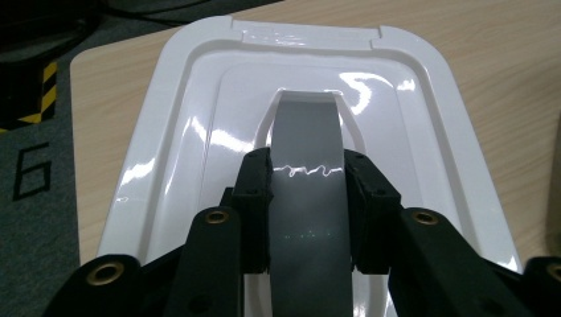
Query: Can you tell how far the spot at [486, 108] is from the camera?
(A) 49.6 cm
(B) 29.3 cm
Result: (B)
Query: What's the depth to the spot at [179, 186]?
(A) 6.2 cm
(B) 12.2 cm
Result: (B)
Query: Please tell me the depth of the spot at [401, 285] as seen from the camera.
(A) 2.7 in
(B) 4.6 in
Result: (A)
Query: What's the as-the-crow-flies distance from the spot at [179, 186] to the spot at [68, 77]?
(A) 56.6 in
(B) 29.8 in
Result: (A)
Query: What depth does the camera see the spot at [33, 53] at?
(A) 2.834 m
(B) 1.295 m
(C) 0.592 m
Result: (B)
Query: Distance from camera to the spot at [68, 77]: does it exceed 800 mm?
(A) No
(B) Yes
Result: (B)
